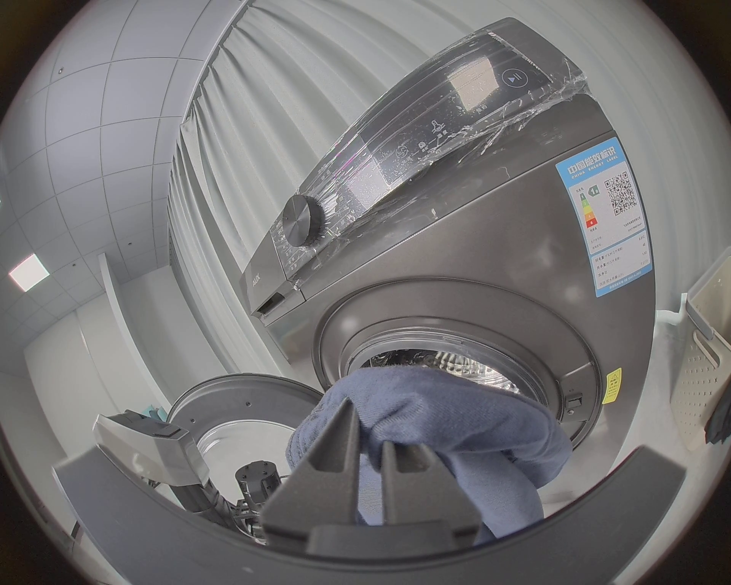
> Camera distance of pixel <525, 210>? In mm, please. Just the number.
114
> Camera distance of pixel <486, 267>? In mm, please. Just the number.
148
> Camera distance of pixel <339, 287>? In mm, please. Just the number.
237
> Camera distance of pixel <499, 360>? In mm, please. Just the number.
177
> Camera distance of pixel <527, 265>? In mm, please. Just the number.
129
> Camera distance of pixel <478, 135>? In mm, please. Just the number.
102
